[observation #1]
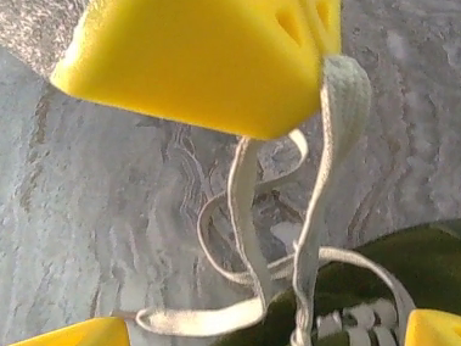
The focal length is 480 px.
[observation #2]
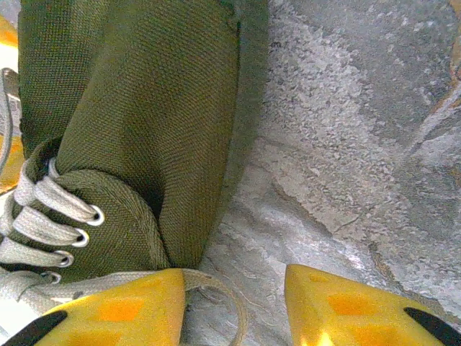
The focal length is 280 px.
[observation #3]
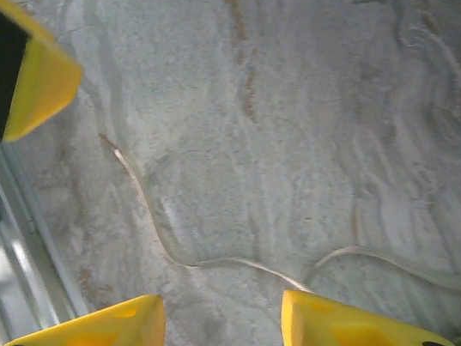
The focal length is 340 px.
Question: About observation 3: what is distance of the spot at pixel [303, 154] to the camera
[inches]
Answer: 7.8

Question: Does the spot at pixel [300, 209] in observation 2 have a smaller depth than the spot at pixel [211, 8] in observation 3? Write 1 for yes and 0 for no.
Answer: 1

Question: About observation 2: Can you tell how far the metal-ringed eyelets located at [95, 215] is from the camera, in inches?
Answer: 3.5

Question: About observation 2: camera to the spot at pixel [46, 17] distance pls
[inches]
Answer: 3.7

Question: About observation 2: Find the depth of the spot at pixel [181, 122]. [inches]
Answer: 3.0

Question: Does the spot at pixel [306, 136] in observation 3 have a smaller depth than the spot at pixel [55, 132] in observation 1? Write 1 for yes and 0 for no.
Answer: 1

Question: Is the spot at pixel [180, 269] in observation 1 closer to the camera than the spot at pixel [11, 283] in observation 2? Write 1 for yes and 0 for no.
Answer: 0

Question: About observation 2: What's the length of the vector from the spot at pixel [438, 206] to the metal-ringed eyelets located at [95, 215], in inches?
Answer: 4.3

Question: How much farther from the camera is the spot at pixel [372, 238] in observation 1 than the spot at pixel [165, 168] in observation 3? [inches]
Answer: 1.7

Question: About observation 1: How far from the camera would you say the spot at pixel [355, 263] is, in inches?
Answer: 8.6

